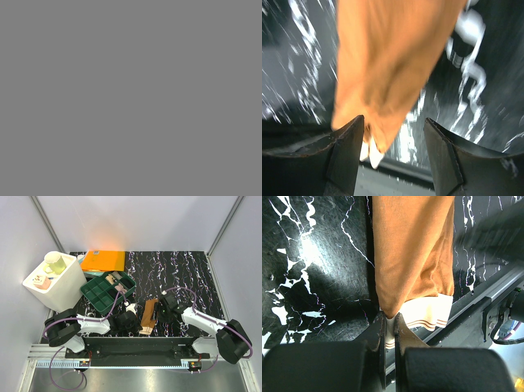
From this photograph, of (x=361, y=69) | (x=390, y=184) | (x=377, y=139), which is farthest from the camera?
(x=390, y=184)

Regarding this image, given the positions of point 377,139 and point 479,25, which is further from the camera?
point 377,139

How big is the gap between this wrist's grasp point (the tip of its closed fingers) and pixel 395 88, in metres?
0.03

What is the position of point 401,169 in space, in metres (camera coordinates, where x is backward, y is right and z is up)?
(-0.244, 0.010, -0.107)

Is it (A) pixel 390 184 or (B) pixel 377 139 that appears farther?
(A) pixel 390 184

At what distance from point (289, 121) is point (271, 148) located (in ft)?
0.55

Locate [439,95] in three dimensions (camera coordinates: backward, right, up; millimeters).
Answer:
(-157, 44, 4)

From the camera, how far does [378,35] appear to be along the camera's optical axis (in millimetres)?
145

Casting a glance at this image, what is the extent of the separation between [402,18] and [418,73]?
0.05 metres

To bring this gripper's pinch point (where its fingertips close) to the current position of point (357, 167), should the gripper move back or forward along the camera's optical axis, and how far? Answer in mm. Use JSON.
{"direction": "back", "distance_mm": 25}

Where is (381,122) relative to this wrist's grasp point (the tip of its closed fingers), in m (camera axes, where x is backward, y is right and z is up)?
(-0.024, -0.012, -0.005)

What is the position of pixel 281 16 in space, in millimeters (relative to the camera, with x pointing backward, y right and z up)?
(-186, -132, 98)

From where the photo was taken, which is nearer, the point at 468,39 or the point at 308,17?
the point at 468,39

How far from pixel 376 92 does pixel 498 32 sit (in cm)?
11.3

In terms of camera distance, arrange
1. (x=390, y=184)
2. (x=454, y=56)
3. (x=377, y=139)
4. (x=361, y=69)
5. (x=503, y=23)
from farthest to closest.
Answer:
(x=390, y=184) → (x=377, y=139) → (x=361, y=69) → (x=454, y=56) → (x=503, y=23)

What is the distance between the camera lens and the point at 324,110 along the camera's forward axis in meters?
0.24

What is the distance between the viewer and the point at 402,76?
151 millimetres

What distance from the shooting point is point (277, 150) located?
0.505ft

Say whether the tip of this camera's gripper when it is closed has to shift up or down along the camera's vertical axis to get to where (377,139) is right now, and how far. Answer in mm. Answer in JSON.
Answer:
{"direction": "down", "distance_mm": 26}

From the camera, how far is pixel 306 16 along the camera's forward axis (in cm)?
17.2

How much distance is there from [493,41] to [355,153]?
0.435 ft

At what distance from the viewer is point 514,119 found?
14.0 cm

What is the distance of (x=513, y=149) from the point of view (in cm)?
15.3

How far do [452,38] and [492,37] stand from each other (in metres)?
0.03

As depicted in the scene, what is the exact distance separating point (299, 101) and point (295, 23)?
4.81 inches

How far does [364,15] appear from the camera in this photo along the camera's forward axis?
5.51 inches

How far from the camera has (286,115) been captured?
0.961ft
